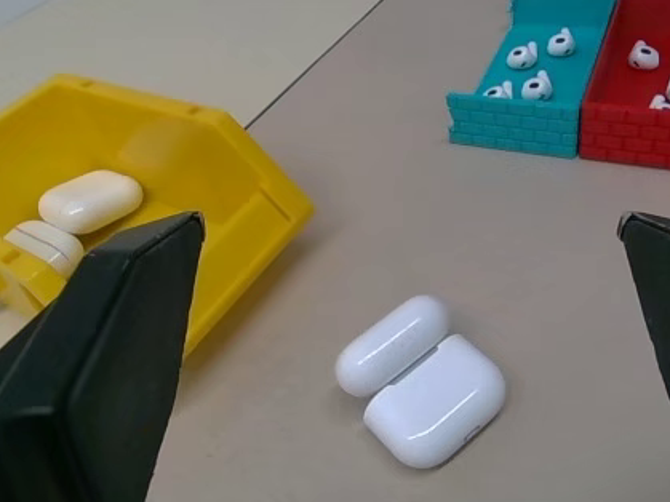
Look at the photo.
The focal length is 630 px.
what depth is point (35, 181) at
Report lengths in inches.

13.2 in.

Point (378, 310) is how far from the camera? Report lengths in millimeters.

261 mm.

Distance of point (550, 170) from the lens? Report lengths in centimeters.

30.5 cm.

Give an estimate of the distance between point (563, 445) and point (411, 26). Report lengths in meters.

0.323 m.

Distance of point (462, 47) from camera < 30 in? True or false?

True.

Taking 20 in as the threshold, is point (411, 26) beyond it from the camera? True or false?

False.

